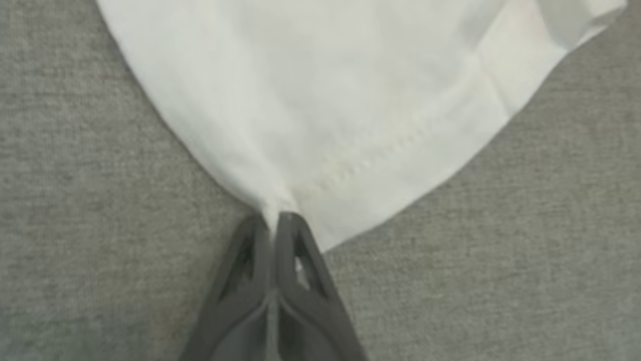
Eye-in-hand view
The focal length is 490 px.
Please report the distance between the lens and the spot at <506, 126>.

About 12.6 centimetres.

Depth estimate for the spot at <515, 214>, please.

Close to 12.5 centimetres.

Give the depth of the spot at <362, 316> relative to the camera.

I'd estimate 10.6 centimetres.

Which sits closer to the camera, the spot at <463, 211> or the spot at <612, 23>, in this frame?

The closer one is the spot at <463, 211>.

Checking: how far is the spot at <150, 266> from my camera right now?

8.9 centimetres.

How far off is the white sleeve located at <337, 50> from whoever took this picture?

It's 10.8 centimetres away.

